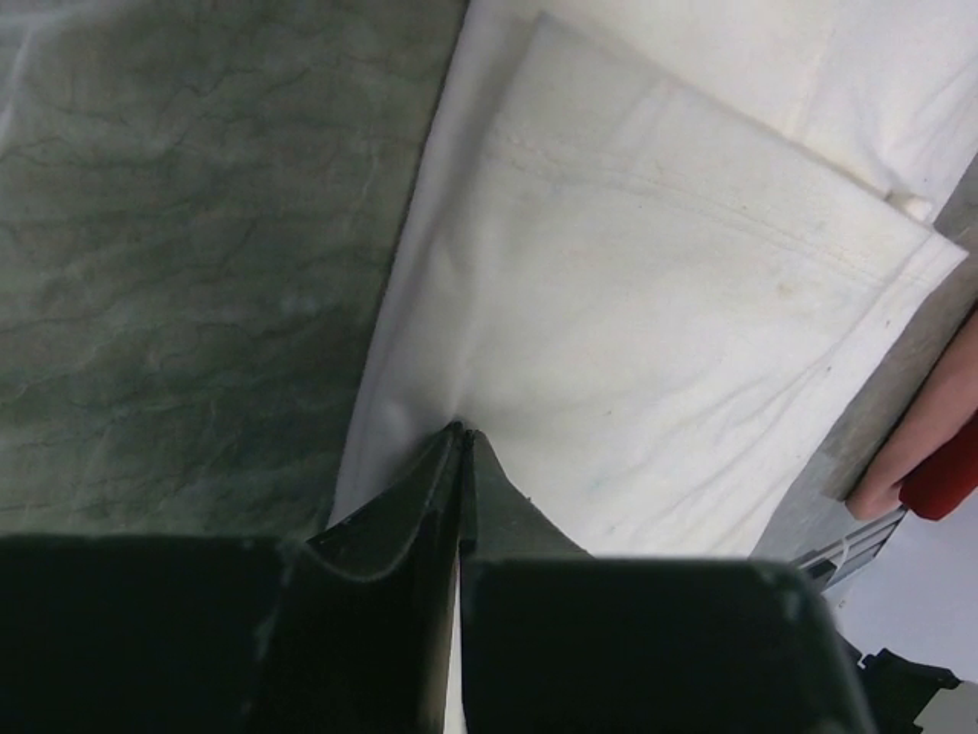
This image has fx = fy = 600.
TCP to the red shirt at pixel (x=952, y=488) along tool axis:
12 centimeters
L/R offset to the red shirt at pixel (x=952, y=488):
right 33 centimeters
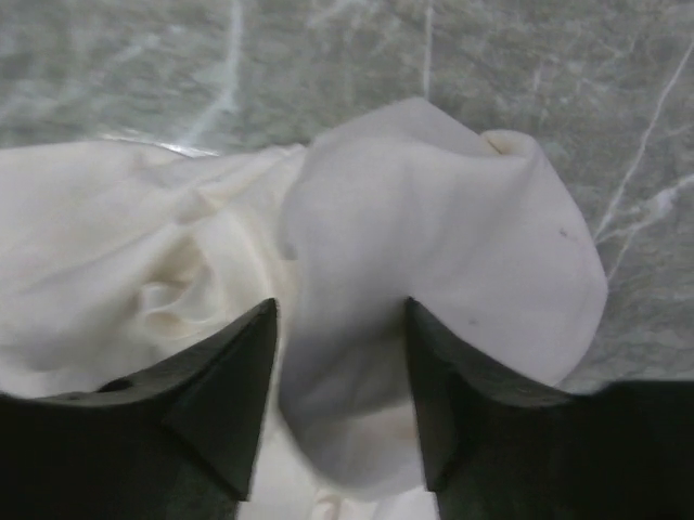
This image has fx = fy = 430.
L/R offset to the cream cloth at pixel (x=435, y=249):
right 3 centimeters
